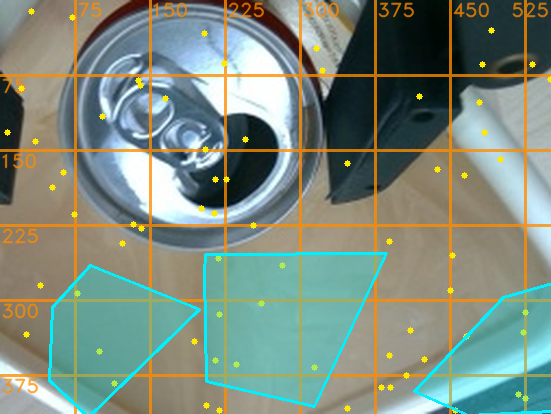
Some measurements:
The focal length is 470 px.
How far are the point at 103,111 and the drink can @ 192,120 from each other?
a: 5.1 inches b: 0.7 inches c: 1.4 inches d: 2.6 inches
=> b
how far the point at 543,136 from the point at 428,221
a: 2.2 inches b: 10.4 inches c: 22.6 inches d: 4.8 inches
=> d
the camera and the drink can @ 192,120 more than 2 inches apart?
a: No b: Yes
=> b
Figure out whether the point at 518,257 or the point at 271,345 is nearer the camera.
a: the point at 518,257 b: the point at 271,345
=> a
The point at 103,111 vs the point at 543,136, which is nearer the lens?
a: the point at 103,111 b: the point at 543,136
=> a
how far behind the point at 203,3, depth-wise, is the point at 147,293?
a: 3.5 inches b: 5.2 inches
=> b
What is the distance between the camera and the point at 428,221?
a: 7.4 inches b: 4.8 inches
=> a
